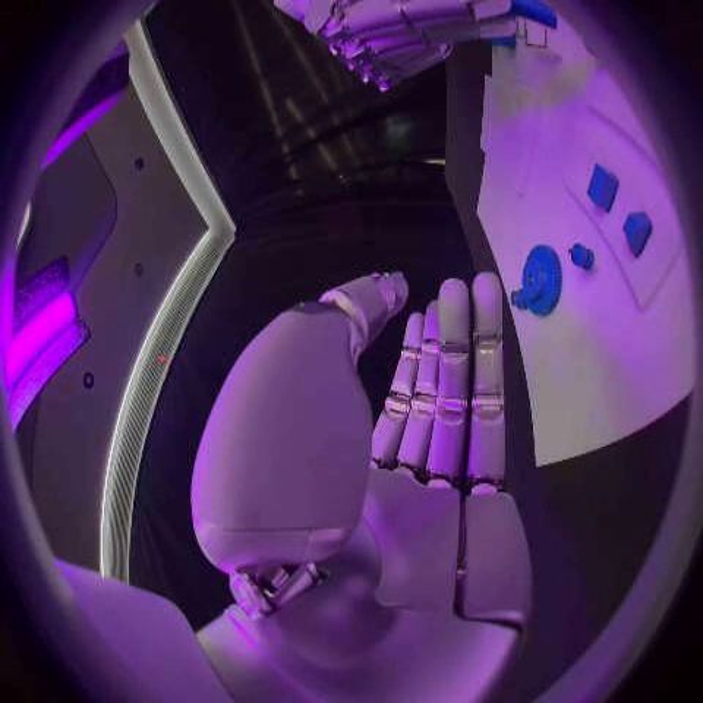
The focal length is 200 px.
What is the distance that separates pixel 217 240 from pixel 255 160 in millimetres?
685

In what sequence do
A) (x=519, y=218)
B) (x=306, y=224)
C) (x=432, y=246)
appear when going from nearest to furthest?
(x=519, y=218), (x=432, y=246), (x=306, y=224)

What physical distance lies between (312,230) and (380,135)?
26.41 inches

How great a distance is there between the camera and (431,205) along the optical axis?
40.52 inches

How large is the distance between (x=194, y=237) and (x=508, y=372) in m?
2.133

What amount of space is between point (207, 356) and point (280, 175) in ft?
4.019

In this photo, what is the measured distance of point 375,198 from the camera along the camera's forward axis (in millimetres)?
1194

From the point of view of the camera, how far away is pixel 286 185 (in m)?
1.327

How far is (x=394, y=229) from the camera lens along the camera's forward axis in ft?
3.382

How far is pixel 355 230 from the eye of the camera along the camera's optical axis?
1.115 m

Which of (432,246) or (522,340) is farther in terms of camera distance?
(432,246)

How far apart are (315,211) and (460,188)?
118.8 centimetres

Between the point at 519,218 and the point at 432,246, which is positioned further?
the point at 432,246

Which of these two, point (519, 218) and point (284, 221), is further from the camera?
point (284, 221)

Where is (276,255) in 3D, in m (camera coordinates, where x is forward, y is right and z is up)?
(1.256, -0.541, 0.530)

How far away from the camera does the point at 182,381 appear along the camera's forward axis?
1.130 m

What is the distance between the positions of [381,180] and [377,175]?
43 mm

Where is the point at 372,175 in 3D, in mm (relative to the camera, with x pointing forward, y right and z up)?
(1130, 122, 942)

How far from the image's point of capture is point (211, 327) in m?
1.208

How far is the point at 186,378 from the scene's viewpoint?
1125mm

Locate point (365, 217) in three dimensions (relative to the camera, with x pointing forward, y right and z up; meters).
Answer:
(1.137, 0.068, 0.668)

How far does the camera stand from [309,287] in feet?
3.419

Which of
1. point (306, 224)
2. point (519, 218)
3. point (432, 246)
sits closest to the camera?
point (519, 218)
